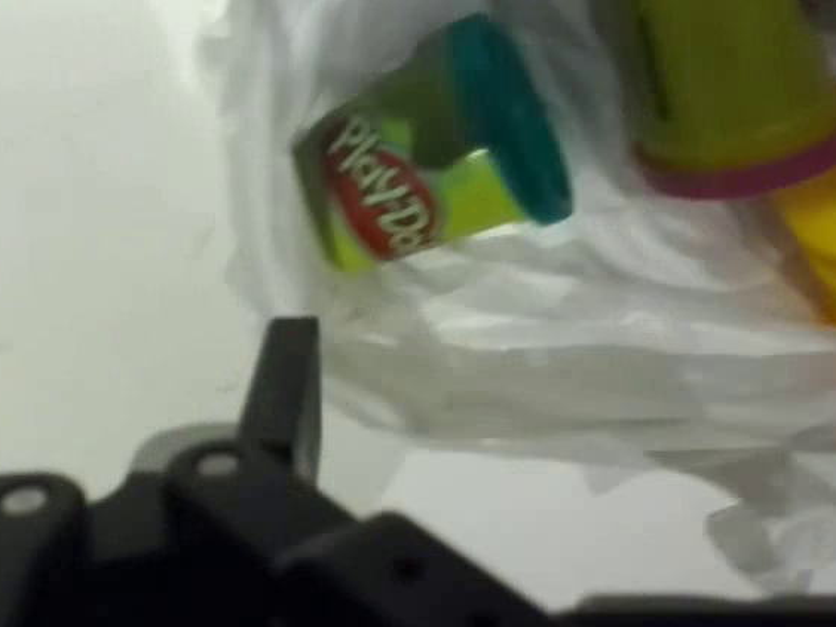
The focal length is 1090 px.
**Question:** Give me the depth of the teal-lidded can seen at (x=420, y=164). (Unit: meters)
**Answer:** 0.230 meters

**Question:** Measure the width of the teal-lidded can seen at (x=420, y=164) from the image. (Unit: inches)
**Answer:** 1.6 inches

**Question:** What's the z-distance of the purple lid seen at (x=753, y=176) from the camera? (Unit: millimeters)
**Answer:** 227 millimeters

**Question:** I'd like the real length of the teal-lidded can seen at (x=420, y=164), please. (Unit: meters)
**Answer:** 0.057 meters

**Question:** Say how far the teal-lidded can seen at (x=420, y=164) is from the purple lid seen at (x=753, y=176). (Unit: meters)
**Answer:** 0.069 meters

